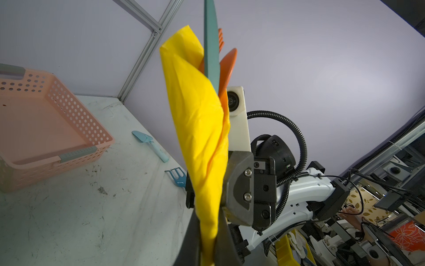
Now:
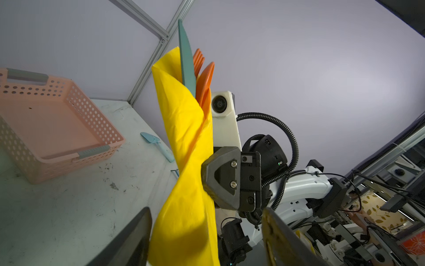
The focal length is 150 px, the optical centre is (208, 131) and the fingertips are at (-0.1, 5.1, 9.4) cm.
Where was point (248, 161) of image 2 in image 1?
[260, 167]
